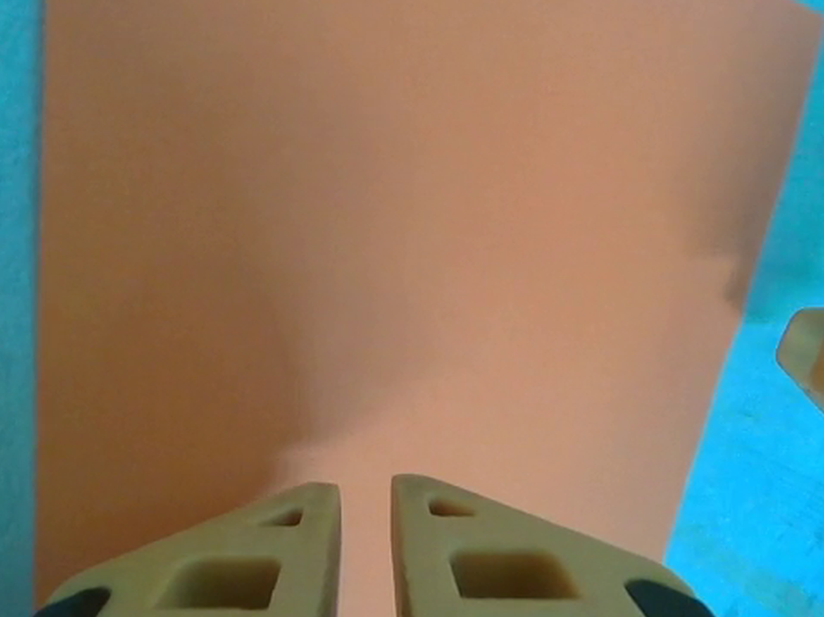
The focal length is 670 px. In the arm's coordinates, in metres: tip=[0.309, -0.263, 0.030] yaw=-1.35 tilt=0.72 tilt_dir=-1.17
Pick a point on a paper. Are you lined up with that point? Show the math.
Paper: at (380, 162)
Spot straight below the gripper: (308, 465)
Gap right in the picture ≈ 0.013 m
Gap up in the picture ≈ 0.045 m
Picture right, in the arm's axes = (cos(yaw), sin(yaw)) = (cos(-1.35), sin(-1.35)) = (0.219, -0.976)
Picture up, in the arm's axes = (-sin(yaw), cos(yaw)) = (0.976, 0.219)
Move = gap right × picture right + gap up × picture up = 0.013 × (0.219, -0.976) + 0.045 × (0.976, 0.219) = (0.047, -0.003) m
New position = tip + move = (0.309, -0.263) + (0.047, -0.003) = (0.356, -0.266) m
Length of the move = √(0.047² + (-0.003)²) = 0.047 m
Lined up (within 0.02 m)? 0.047 ≥ 0.02, so no
